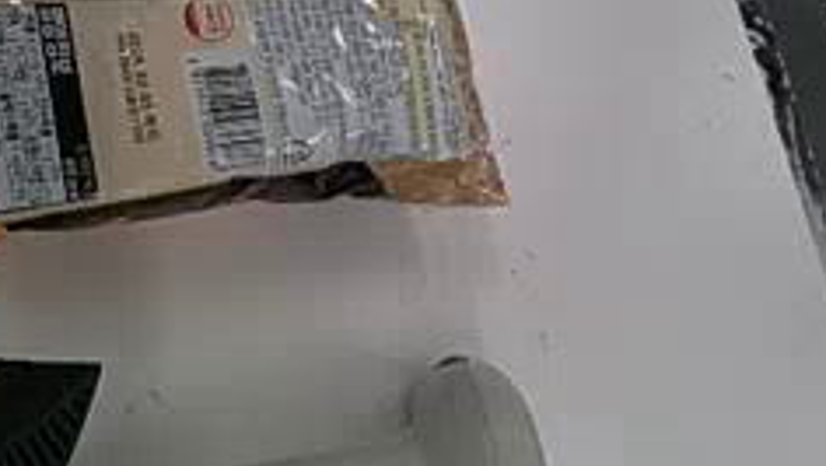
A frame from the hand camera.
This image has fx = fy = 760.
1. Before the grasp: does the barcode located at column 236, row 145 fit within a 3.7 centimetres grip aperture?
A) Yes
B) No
A
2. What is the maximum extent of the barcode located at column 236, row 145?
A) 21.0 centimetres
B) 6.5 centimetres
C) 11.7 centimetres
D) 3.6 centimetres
D
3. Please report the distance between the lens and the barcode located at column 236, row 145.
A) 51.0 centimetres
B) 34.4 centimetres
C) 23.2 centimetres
C
